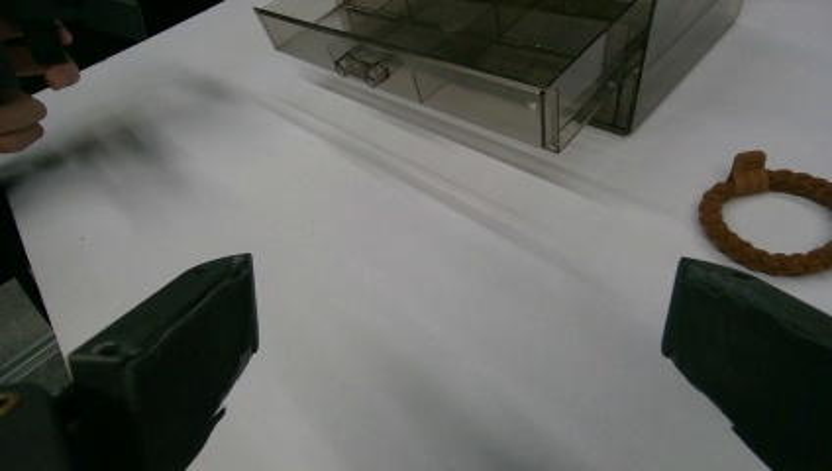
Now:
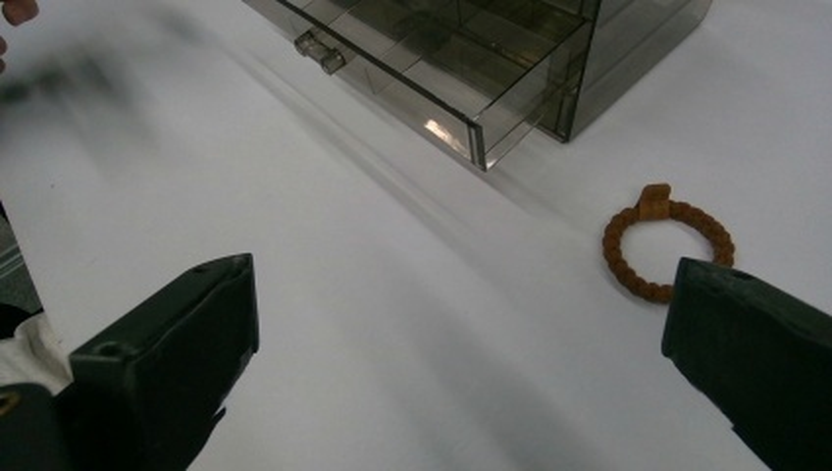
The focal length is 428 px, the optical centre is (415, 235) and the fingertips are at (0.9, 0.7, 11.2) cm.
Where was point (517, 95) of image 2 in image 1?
[576, 75]
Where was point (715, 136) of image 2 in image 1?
[793, 108]
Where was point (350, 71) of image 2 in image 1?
[394, 84]
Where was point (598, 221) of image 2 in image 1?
[687, 202]
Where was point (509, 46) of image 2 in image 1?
[554, 44]
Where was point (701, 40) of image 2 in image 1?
[742, 35]
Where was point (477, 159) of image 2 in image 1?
[550, 139]
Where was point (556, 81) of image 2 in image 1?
[613, 65]
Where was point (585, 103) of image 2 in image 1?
[647, 86]
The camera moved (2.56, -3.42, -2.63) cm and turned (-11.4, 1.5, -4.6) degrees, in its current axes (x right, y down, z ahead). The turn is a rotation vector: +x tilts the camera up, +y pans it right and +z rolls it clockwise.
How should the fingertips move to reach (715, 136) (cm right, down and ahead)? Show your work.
Match in image 1: (793, 108)
Lens distortion: small
Without the rotation = (793, 108) rotated by (11.4, -1.5, 4.6) degrees = (814, 46)
Parallax in x = 814 - 715 = 99 px
Pixels from centre = 814 - 415 = 399 px
Depth = (focal length * move right - pixels from centre * move ahead) / parallax = (428 * 2.56 - 399 * (-2.63)) / 99 = (1095.68 - (-1049.37)) / 99 = 2145.05 / 99 = 21.7 cm
Right of the camera ~ 15.4 cm
Down from the camera ~ -5.1 cm
Offset = (right, down, depth) - fingertips = (15.4, -5.1, 21.7) - (0.9, 0.7, 11.2) = (14.5, -5.8, 10.5) cm
Between the fingers? no
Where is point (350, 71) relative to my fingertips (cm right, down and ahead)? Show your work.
Match in image 1: (394, 84)
Lens distortion: small
Without the rotation = (394, 84) rotated by (11.4, -1.5, 4.6) degrees = (397, -23)
Parallax in y = -23 - 71 = -94 px
Pixels from centre = -23 - 235 = -258 px
Depth = (focal length * move down - pixels from centre * move ahead) / parallax = (428 * (-3.42) - (-258) * (-2.63)) / (-94) = (-1463.76 - 678.54) / (-94) = -2142.3 / (-94) = 22.8 cm
Right of the camera = (x - centre x) * depth / focal length = (350 - 415) * 22.8 / 428 = -3.5 cm
Down from the camera = (y - centre y) * depth / focal length = (71 - 235) * 22.8 / 428 = -8.7 cm
Offset = (right, down, depth) - fingertips = (-3.5, -8.7, 22.8) - (0.9, 0.7, 11.2) = (-4.4, -9.4, 11.6) cm
Between the fingers? no
